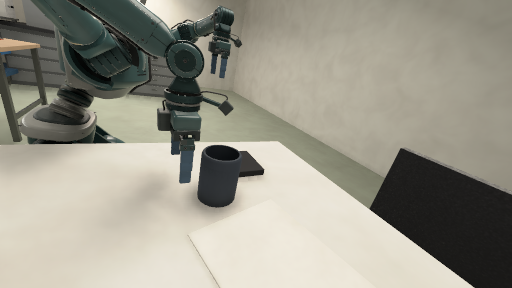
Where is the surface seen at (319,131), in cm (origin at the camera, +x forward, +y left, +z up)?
(370.8, -117.2, 23.1)

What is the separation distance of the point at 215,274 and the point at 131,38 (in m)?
0.389

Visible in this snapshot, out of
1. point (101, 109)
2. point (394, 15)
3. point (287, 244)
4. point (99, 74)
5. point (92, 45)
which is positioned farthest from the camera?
point (101, 109)

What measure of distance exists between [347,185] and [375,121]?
1.130 m

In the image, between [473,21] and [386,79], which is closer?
[473,21]

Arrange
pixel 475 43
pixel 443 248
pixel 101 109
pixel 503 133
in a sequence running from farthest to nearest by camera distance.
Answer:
pixel 101 109 → pixel 475 43 → pixel 503 133 → pixel 443 248

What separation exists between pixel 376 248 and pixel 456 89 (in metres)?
2.611

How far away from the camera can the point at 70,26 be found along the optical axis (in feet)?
1.313

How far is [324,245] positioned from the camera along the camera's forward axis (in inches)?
15.94

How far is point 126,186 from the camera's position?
452mm

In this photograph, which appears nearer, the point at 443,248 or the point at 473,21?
the point at 443,248

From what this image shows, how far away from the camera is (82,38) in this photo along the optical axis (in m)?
0.430

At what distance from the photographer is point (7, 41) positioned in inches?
74.78

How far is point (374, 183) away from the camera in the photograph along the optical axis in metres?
2.516

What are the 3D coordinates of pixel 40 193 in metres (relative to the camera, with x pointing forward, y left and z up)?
(0.386, 0.415, -0.095)

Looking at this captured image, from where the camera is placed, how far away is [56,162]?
1.572ft

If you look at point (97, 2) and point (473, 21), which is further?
point (473, 21)

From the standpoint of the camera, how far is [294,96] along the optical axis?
428.7cm

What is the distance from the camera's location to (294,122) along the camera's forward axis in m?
4.300

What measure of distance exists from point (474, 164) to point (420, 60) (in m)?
1.265

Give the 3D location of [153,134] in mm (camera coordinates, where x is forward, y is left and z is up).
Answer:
(2541, 1297, 120)

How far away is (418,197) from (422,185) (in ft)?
0.169

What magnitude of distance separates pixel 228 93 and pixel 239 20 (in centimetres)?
225.2
